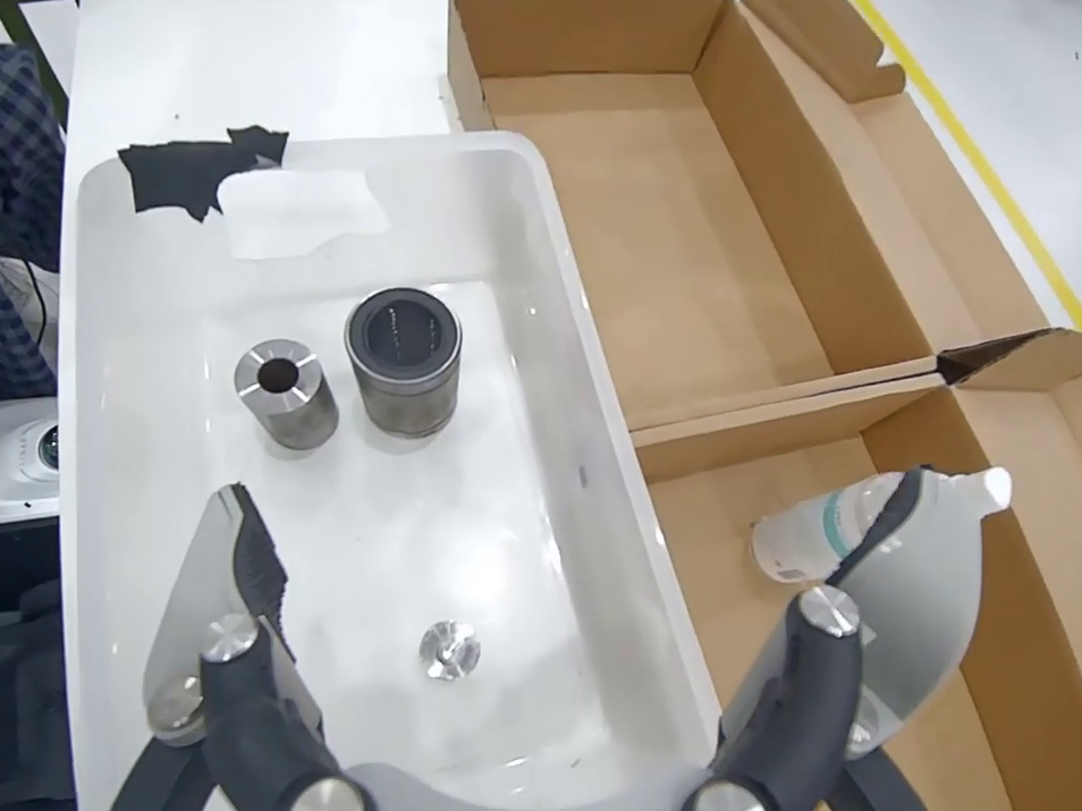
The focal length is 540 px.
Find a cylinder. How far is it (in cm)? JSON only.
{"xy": [403, 336], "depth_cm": 25.9}
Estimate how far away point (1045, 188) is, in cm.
160.1
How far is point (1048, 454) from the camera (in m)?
0.337
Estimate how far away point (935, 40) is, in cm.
176.4
